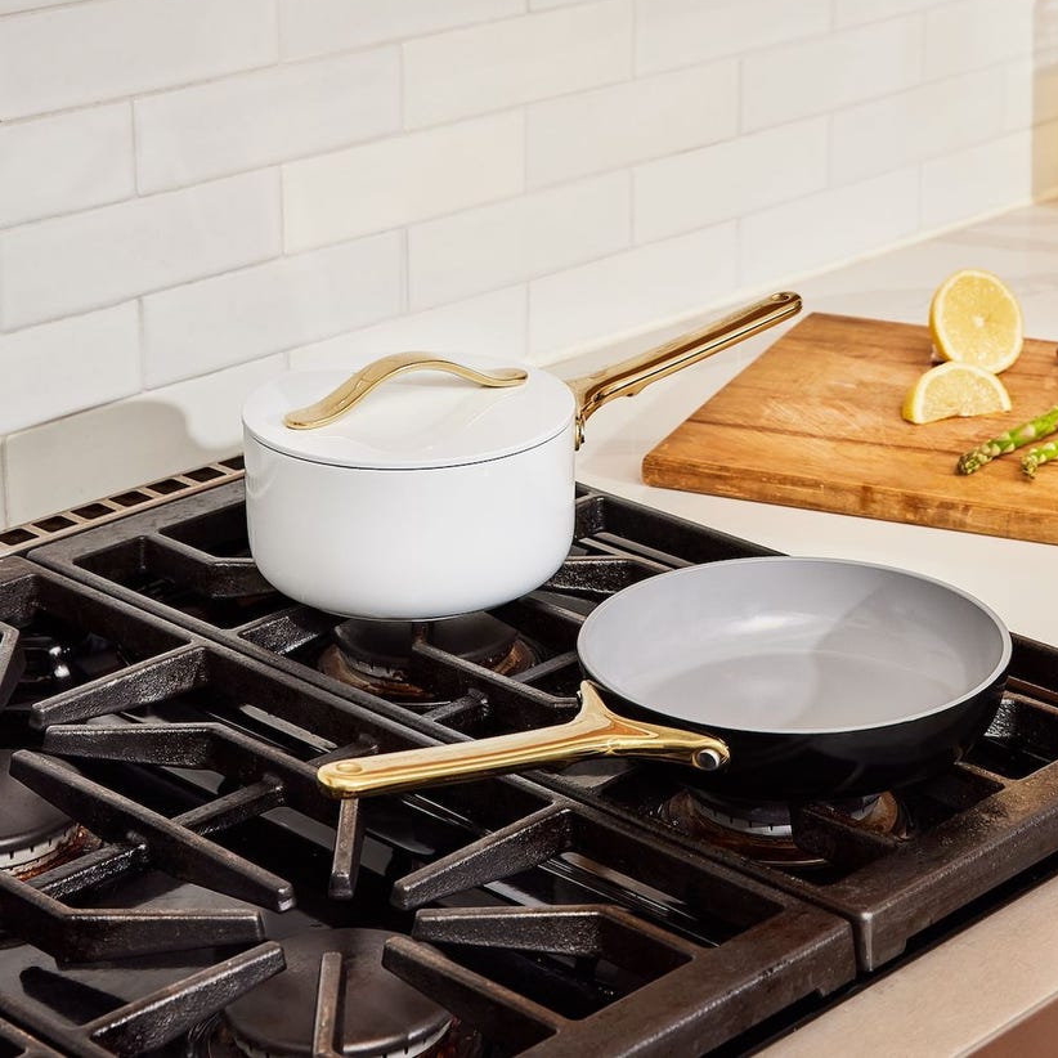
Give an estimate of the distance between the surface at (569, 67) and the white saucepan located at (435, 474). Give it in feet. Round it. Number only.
2

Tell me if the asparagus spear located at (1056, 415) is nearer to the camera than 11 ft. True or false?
true

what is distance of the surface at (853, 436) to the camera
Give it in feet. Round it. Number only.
6

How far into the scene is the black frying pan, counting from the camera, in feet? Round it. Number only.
5

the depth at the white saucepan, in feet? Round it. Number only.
5

